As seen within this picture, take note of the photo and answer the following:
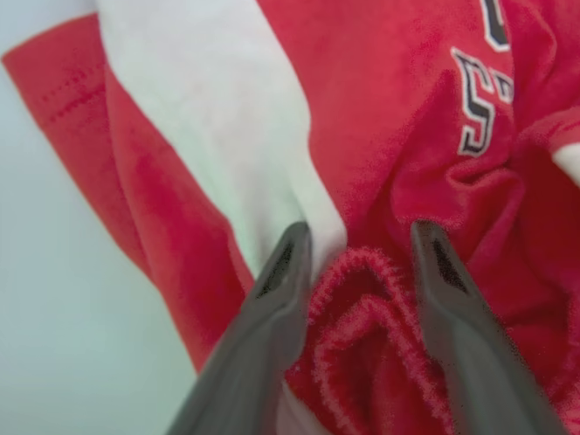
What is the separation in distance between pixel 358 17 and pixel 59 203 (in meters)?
0.10

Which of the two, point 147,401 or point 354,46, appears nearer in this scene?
point 354,46

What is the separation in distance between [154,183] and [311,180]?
0.04 m

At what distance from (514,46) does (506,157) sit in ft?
0.11

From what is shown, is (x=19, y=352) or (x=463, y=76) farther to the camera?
(x=19, y=352)

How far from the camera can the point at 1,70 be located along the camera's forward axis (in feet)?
0.41

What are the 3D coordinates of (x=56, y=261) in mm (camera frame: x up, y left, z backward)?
(-12, 66, -132)

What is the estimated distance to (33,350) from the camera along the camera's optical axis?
13.3 cm

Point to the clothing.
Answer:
(389, 24)

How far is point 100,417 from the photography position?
5.34 inches

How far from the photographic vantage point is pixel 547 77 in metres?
0.11

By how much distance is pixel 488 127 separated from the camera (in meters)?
0.10

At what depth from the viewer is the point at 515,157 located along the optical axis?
0.344 ft

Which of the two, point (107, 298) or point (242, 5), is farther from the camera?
point (107, 298)

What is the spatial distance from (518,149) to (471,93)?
0.02 metres

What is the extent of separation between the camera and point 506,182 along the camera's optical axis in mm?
104

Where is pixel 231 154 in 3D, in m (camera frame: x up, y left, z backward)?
(0.016, 0.014, -0.110)

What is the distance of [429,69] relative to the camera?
10.1 centimetres
